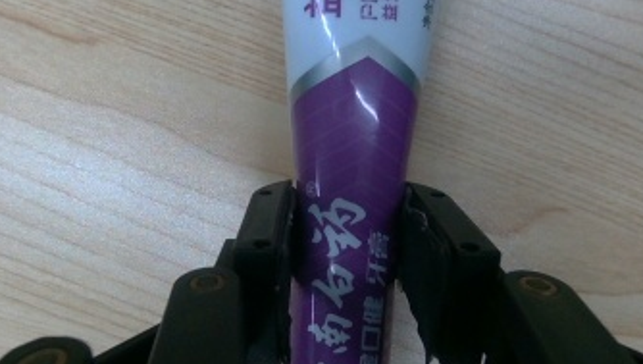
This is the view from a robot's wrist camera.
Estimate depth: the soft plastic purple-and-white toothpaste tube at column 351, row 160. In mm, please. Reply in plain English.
The estimated depth of the soft plastic purple-and-white toothpaste tube at column 351, row 160 from the camera is 82 mm.

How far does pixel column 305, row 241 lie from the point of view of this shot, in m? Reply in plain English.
From the viewpoint of this photo, pixel column 305, row 241 is 0.087 m away.

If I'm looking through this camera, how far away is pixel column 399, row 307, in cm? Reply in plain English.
The camera is separated from pixel column 399, row 307 by 12.2 cm.

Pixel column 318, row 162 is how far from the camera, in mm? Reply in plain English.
From the viewpoint of this photo, pixel column 318, row 162 is 83 mm away.

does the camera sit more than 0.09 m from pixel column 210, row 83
Yes.

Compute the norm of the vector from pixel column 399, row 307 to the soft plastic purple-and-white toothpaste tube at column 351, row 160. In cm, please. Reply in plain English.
A straight line from pixel column 399, row 307 to the soft plastic purple-and-white toothpaste tube at column 351, row 160 would be 6.0 cm long.

